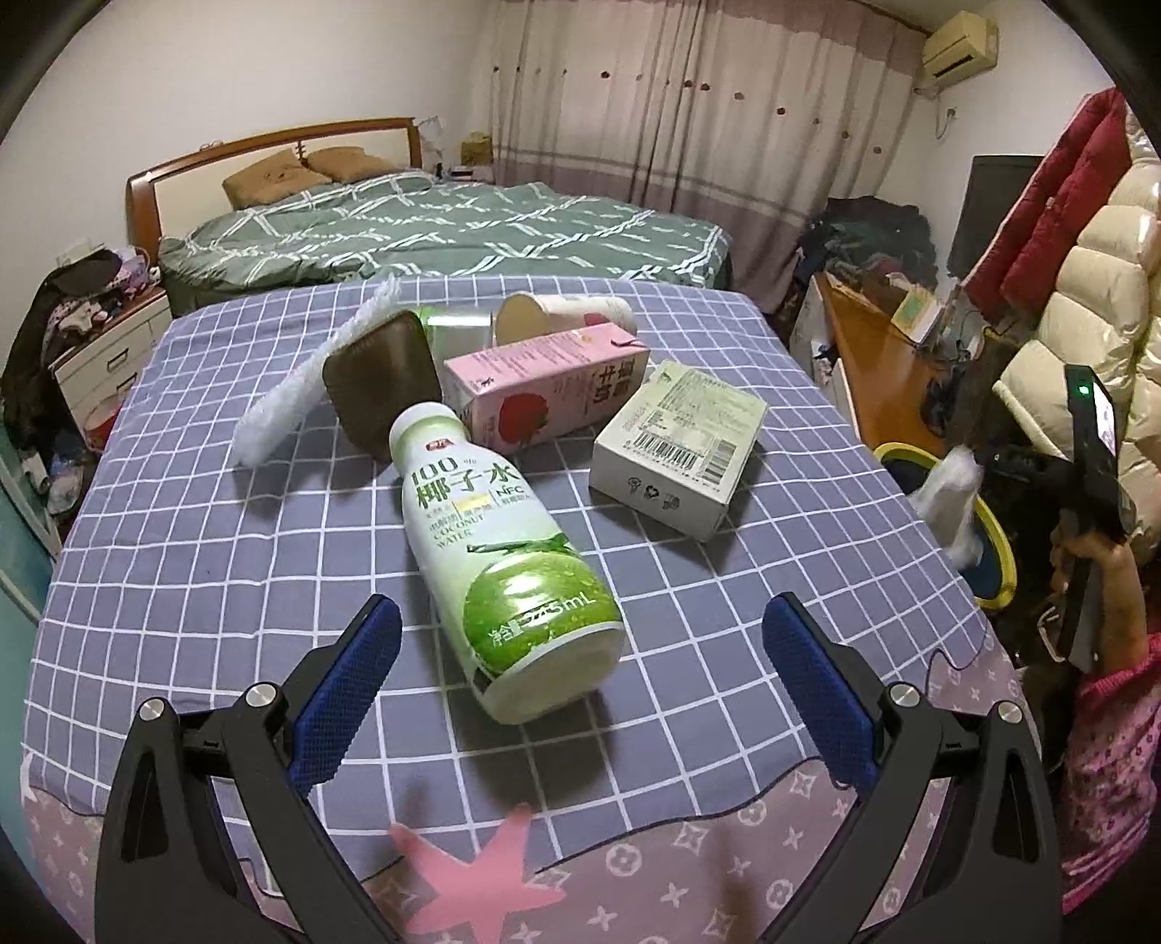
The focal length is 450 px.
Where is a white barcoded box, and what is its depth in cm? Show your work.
Location: (679, 444)
Endpoints: (616, 414), (741, 476)
Size in pixels = √((741 − 616)² + (476 − 414)²) = 140 px
Actual size ≈ 7.3 cm
Distance = focal length × actual size ÷ size in pixels = 450 × 7.3 ÷ 140 = 23.5 cm
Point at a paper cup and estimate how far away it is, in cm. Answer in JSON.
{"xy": [559, 316], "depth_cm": 26.1}
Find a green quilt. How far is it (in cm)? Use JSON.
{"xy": [450, 233], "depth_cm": 117.0}
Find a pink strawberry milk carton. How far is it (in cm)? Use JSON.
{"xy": [545, 389], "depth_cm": 22.7}
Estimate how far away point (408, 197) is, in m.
1.619
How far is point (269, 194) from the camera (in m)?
1.308
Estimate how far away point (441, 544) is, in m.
0.136
